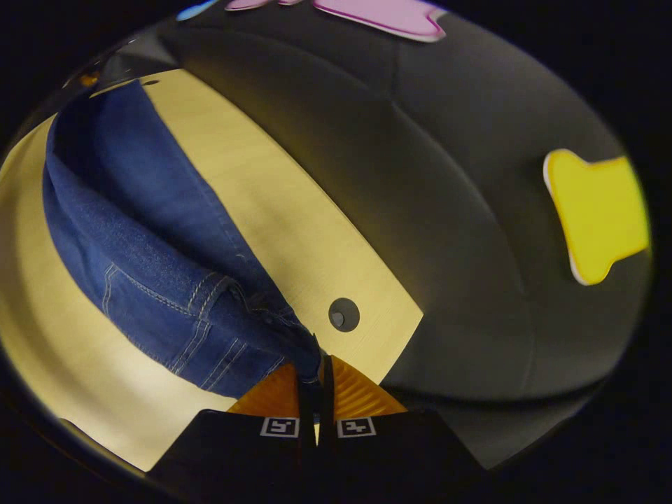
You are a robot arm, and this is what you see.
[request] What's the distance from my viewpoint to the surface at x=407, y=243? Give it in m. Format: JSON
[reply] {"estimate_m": 0.319}
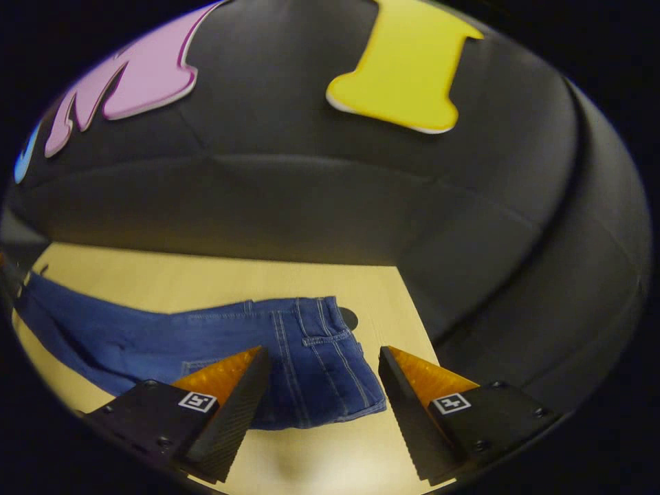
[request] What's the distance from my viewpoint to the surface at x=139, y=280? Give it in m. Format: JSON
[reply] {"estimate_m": 0.281}
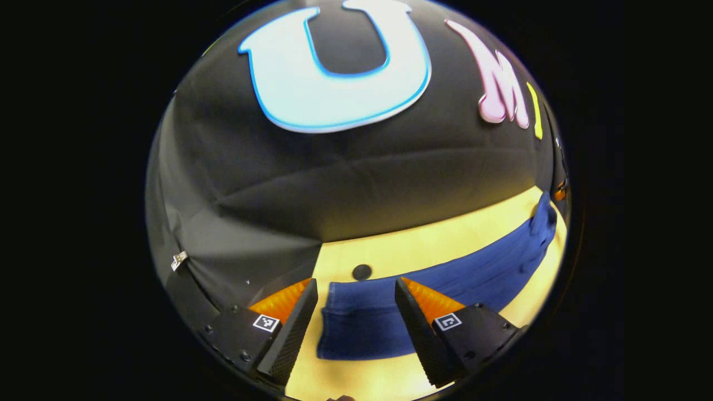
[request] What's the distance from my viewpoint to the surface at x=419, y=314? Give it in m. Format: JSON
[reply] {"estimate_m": 0.083}
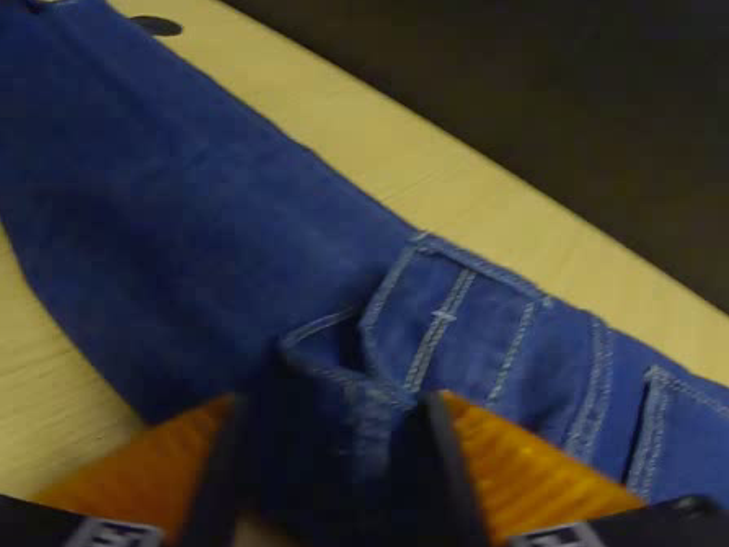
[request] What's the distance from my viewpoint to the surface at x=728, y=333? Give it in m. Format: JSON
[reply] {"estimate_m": 0.358}
